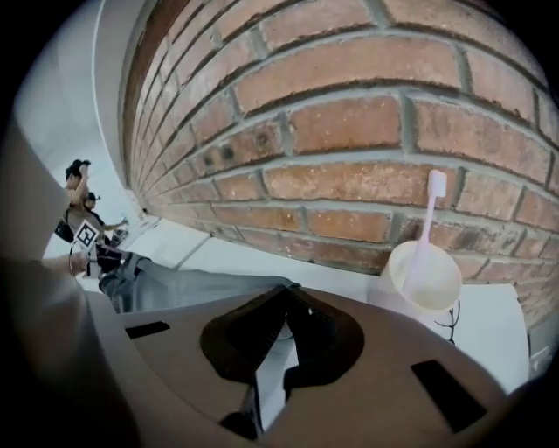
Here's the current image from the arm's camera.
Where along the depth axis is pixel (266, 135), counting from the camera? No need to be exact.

The depth is 14 cm.

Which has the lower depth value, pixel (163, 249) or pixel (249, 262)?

Pixel (249, 262), it seems.

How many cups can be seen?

There is one cup.

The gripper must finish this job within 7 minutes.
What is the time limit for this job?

The time limit is 7 minutes.

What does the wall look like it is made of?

Brick and mortar

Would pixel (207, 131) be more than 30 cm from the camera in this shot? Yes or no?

No.

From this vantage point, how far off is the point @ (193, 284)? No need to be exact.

Roughly 25 cm.

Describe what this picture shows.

A wide-angle view from a gripper shows a pale cup holding a pink-handled item on a white surface, in front of a reddish brick wall.

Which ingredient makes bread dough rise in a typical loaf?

Yeast

